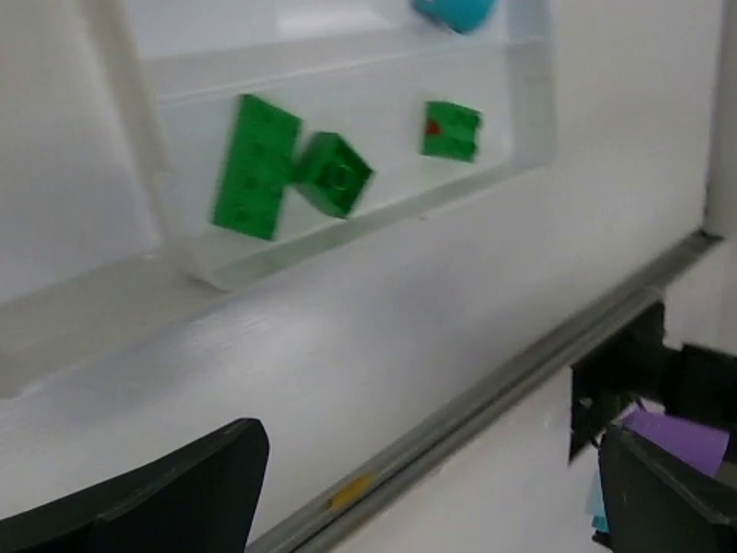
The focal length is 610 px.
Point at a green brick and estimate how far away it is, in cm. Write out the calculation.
Pixel: (258, 162)
Endpoints: (242, 232), (274, 106)
Apparent size = √((274 − 242)² + (232 − 106)²) = 130 px
True size ≈ 6.2 cm
Distance = focal length × true size ÷ apparent size = 610 × 6.2 ÷ 130 = 29.1 cm
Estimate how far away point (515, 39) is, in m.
0.400
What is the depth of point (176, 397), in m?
0.310
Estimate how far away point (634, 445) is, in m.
0.124
